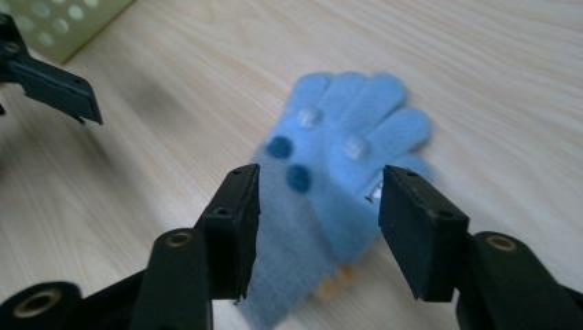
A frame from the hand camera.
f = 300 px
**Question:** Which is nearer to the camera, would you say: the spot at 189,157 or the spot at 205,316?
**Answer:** the spot at 205,316

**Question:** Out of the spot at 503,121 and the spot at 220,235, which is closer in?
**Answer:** the spot at 220,235

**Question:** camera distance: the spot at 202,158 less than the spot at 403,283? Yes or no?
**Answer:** no

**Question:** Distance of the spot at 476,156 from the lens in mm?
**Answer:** ~149 mm

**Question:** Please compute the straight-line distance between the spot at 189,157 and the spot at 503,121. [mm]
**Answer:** ~178 mm

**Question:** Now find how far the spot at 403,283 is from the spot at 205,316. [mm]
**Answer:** ~116 mm

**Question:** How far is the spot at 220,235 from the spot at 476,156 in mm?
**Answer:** ~136 mm

